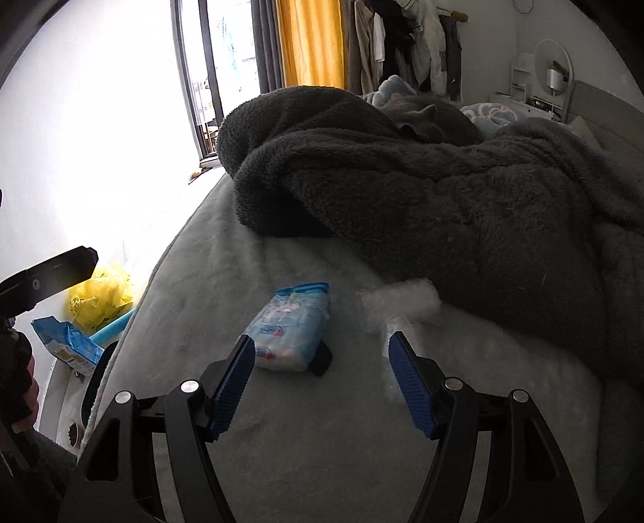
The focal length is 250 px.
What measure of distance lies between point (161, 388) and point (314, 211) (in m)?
0.203

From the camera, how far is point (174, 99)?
1395 millimetres

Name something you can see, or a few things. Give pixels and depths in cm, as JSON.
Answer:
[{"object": "bed", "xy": [306, 455], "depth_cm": 11.9}, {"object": "tissue pack", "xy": [292, 326], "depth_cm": 15.8}, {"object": "dark blanket", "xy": [463, 201], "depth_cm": 20.0}]

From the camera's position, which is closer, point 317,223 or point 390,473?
point 390,473

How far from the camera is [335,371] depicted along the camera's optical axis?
16.7cm

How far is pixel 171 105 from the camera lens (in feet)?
4.514

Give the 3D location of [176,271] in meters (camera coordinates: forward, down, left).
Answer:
(0.256, 0.001, 0.171)

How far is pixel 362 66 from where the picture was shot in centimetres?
116.1

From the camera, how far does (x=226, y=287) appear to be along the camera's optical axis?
22.9cm

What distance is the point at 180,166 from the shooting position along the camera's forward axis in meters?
1.653

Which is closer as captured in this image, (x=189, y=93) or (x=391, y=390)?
(x=391, y=390)

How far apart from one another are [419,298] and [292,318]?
0.097 meters

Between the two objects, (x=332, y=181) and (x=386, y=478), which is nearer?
(x=386, y=478)

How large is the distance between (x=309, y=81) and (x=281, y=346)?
6.042 feet

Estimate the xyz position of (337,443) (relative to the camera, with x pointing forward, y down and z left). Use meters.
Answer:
(0.125, 0.106, -0.010)

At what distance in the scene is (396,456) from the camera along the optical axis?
0.115 metres

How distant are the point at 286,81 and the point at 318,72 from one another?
23.6 centimetres

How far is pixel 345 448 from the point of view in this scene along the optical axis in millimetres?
122
